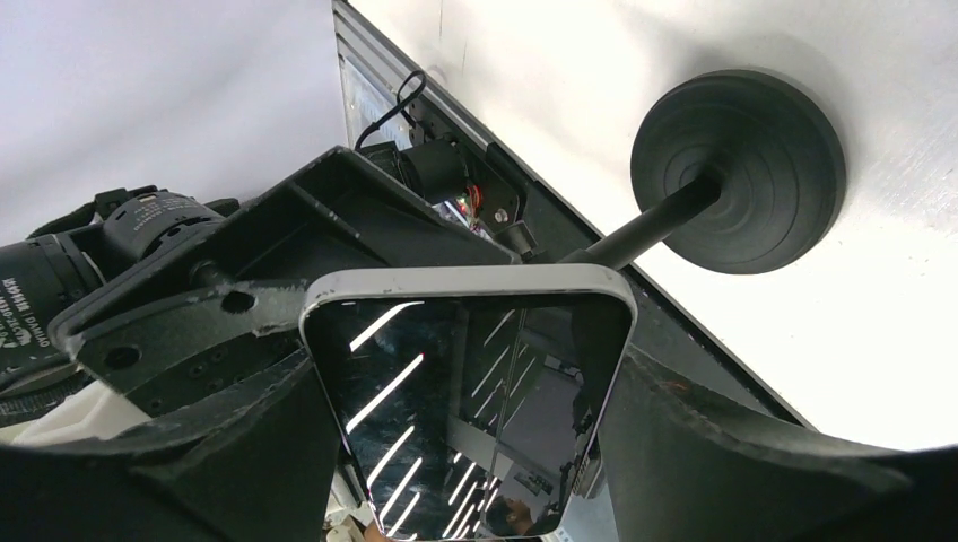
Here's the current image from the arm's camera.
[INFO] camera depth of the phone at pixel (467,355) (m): 0.112
